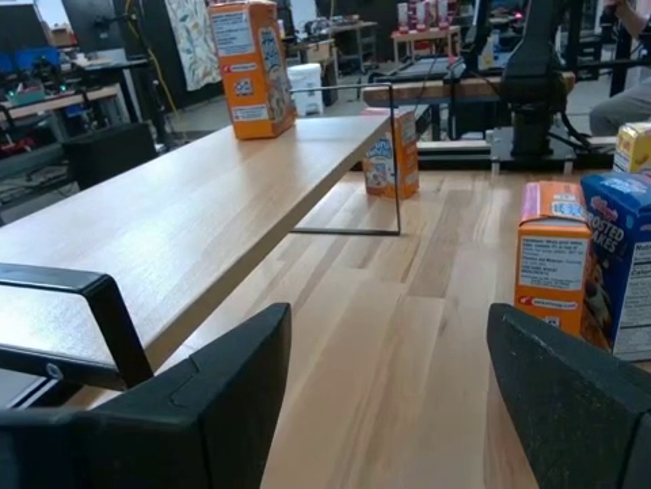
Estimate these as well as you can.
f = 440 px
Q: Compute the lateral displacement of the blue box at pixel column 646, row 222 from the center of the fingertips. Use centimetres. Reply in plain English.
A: Measured sideways from the fingers, the position of the blue box at pixel column 646, row 222 is 16.5 cm to the right.
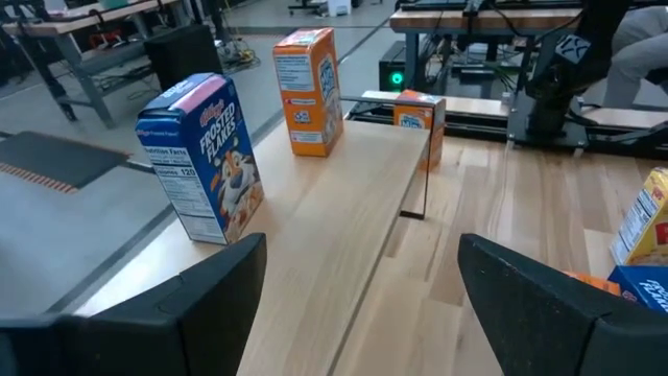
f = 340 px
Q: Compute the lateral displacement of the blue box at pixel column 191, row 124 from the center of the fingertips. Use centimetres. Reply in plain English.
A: Measured sideways from the fingers, the position of the blue box at pixel column 191, row 124 is 10.7 cm to the left.
